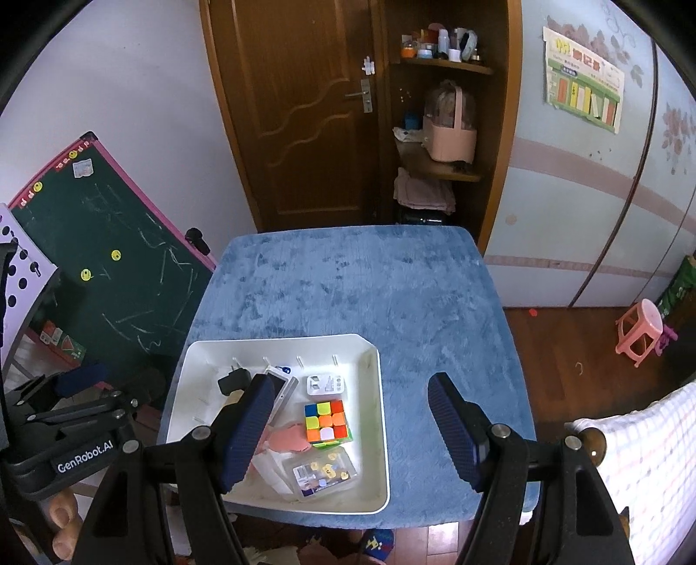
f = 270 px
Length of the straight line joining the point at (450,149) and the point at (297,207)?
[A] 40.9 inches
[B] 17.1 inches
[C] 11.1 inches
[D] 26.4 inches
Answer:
A
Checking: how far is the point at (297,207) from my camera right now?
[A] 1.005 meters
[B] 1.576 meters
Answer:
B
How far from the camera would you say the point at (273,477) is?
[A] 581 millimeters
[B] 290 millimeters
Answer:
B
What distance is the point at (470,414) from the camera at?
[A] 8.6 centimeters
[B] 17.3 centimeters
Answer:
A
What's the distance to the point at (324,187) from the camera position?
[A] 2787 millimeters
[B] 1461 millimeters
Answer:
B
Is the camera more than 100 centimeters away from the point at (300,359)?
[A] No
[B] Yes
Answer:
A
